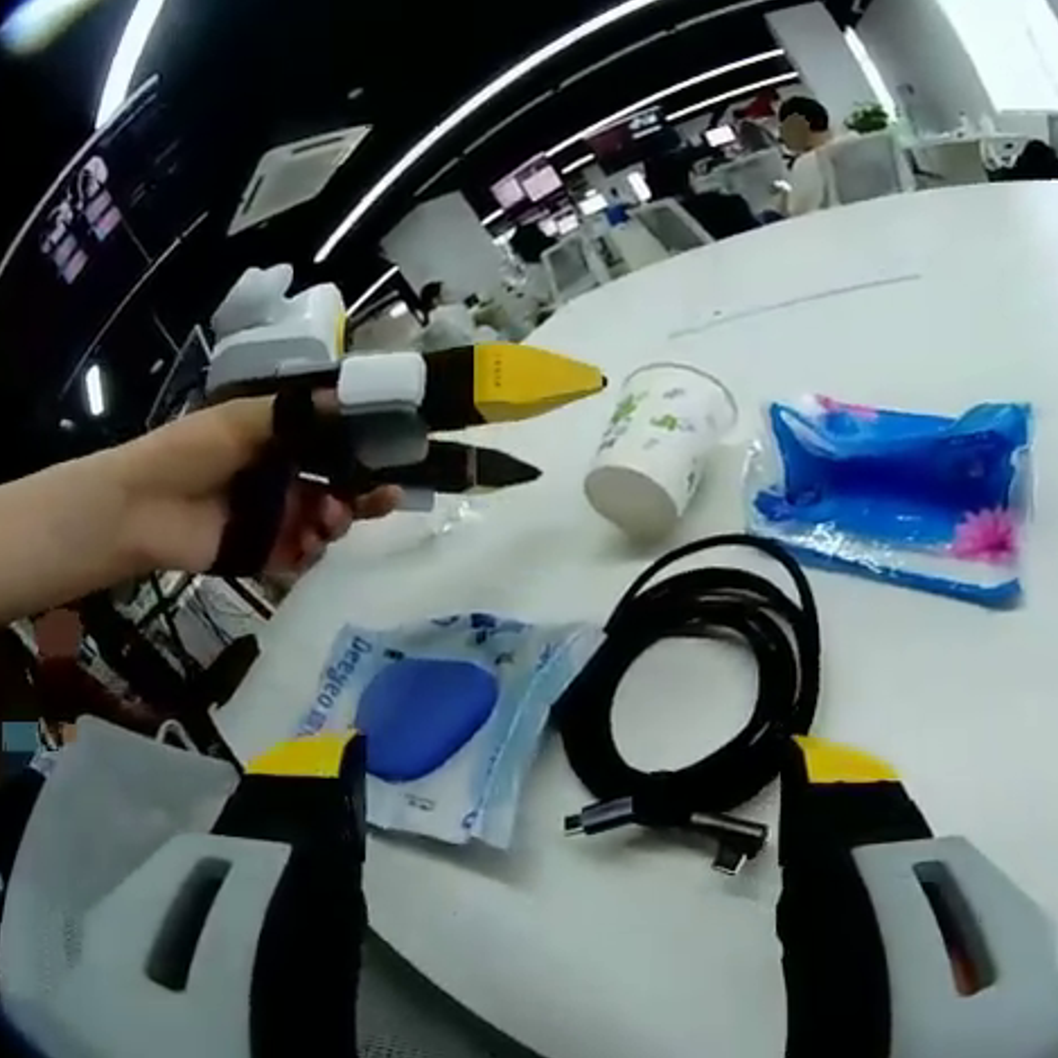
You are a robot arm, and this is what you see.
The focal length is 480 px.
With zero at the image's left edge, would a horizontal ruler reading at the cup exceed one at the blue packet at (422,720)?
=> yes
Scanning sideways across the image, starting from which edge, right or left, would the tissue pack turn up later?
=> left
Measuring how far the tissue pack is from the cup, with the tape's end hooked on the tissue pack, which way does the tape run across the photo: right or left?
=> left
